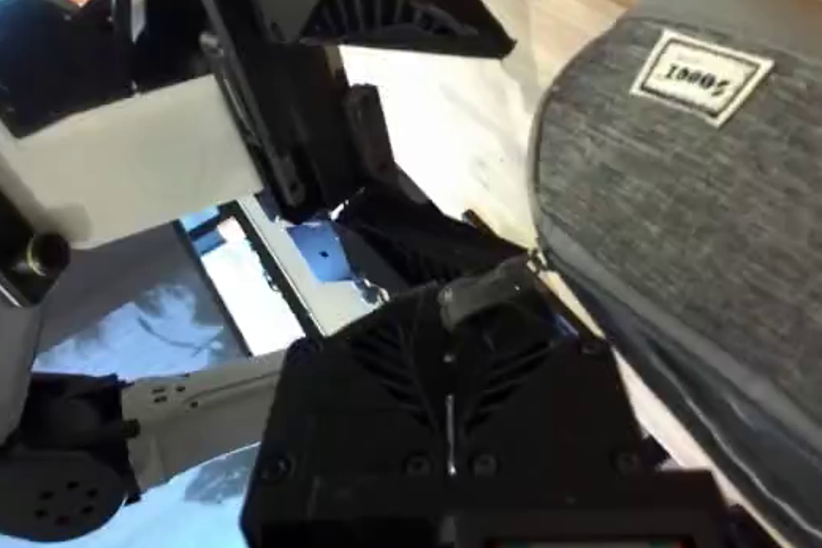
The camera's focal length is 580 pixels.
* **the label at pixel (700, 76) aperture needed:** 2.0 centimetres
